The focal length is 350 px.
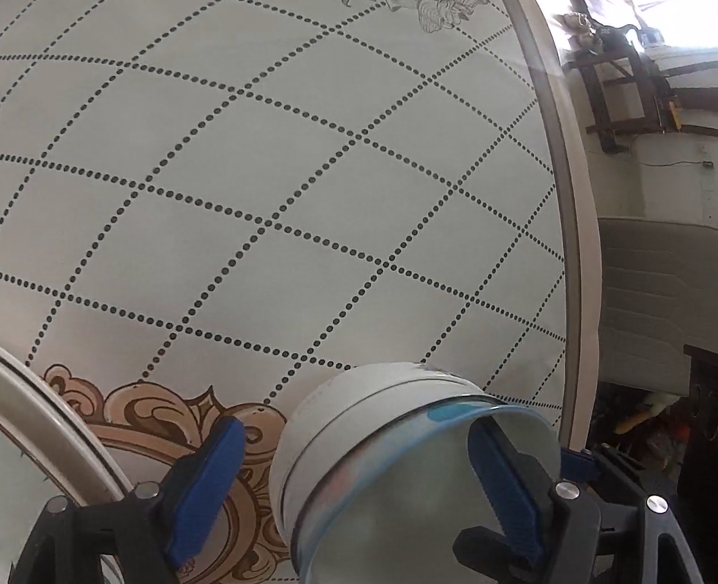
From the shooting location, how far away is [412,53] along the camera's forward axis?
0.539ft

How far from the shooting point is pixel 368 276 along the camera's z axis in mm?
173

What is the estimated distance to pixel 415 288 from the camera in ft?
0.605

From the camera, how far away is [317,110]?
151mm

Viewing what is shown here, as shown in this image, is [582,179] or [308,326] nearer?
[308,326]

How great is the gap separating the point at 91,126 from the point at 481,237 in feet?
0.715

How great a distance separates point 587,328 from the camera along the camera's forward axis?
259mm

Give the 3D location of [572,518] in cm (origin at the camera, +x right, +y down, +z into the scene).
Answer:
(5.0, 5.1, 5.6)

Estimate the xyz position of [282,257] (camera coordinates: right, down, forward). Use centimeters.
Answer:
(-3.5, -1.6, 15.5)

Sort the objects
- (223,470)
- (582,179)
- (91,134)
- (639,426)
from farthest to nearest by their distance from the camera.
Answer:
(639,426)
(582,179)
(91,134)
(223,470)

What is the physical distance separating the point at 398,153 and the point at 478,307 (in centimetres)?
10.2

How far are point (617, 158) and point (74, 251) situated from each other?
82.98 inches

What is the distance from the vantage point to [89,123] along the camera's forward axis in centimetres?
10.9

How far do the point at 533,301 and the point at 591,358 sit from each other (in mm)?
119

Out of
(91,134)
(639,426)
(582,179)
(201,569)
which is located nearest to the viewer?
(91,134)

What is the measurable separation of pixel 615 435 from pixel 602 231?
1160 millimetres

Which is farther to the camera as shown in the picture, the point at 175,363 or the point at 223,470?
the point at 175,363

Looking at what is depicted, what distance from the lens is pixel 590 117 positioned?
129.1 centimetres

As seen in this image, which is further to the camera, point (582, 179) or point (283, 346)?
point (582, 179)

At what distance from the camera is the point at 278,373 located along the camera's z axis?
0.162 m

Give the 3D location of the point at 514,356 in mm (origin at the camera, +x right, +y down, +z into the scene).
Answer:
(109, 44, 223)

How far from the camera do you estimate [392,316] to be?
181 millimetres

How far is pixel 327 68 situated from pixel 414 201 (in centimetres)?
8.4
